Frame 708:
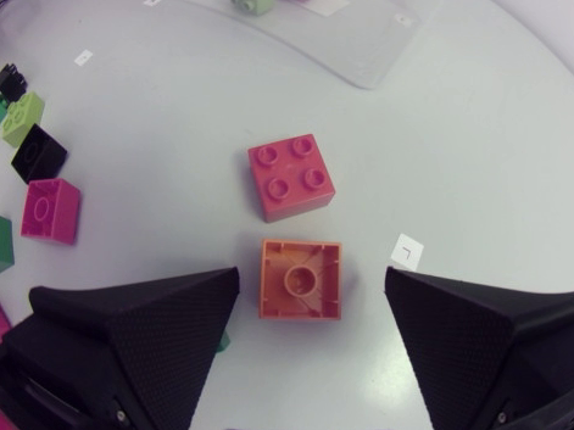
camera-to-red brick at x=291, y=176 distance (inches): 5
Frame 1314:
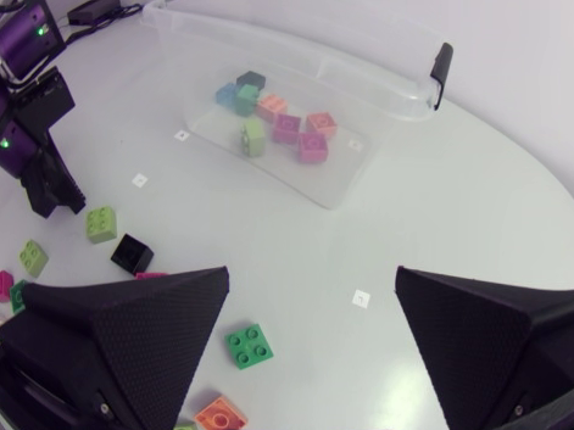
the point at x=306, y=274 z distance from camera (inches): 10
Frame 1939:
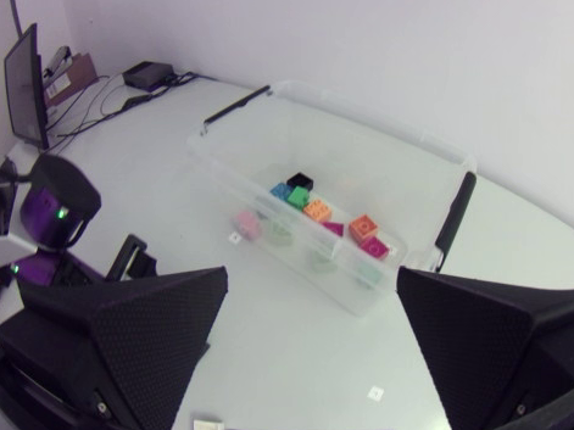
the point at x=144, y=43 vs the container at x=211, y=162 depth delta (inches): 25
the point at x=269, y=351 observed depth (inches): 12
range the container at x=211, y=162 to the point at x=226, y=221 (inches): 8
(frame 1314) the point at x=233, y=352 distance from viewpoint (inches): 8
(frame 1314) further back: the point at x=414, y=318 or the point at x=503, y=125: point at x=503, y=125
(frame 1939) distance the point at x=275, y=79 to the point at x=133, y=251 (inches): 23
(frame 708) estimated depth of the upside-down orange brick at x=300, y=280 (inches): 4
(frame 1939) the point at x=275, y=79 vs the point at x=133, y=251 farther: point at x=275, y=79
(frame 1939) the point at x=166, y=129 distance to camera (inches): 25
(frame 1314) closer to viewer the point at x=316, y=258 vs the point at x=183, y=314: point at x=183, y=314
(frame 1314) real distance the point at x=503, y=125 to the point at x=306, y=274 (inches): 21
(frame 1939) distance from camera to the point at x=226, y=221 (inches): 17
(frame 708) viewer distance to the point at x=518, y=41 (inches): 8
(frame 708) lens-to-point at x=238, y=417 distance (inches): 4
